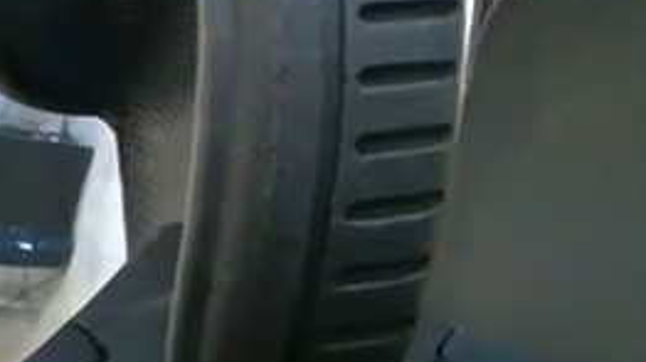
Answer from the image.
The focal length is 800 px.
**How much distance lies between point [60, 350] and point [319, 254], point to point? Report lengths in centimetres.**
2.4 centimetres.

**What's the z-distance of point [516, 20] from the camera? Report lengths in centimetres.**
24.8 centimetres.

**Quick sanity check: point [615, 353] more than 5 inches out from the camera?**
Yes.

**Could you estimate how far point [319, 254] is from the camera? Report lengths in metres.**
0.061 metres.

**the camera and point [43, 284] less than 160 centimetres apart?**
No.

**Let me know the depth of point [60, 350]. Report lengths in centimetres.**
6.6 centimetres.

